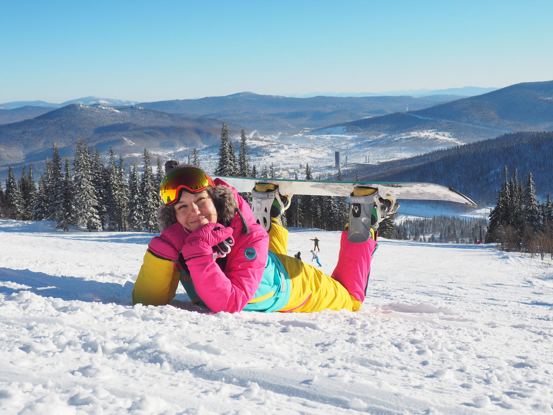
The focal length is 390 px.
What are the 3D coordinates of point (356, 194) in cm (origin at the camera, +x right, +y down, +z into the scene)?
(92, -15, 453)

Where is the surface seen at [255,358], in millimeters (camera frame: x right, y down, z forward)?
(-108, 758, 1979)

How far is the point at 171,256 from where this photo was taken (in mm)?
2643

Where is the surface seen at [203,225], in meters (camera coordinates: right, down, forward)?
(-0.49, 0.12, 2.67)

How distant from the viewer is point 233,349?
6.84 feet

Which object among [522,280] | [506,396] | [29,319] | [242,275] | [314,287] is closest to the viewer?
[506,396]

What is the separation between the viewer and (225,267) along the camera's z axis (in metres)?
2.93

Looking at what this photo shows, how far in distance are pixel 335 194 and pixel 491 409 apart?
166 inches

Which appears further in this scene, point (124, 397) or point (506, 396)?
point (506, 396)

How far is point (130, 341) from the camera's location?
2.00m

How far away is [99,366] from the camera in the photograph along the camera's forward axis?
167 centimetres

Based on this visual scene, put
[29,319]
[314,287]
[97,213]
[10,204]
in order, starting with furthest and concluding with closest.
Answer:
[10,204] > [97,213] > [314,287] > [29,319]

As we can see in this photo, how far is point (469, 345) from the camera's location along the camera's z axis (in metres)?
2.52

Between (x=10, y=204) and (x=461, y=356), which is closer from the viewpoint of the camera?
(x=461, y=356)

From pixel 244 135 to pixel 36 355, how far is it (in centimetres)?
3462

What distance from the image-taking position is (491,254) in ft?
67.4

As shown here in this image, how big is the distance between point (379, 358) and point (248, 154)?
38905 millimetres

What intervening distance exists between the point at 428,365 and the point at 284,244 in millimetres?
2763

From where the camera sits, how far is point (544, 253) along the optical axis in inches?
923

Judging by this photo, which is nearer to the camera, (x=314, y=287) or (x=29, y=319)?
(x=29, y=319)

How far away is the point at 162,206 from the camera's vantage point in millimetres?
2930

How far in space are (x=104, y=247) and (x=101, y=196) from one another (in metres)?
21.8

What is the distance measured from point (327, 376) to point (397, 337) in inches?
36.8
